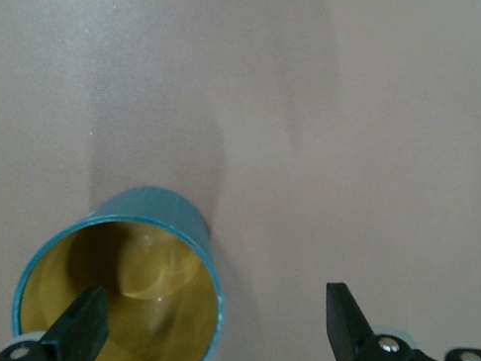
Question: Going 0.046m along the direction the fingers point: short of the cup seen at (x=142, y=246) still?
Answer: yes

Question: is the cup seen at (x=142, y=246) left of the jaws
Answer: yes

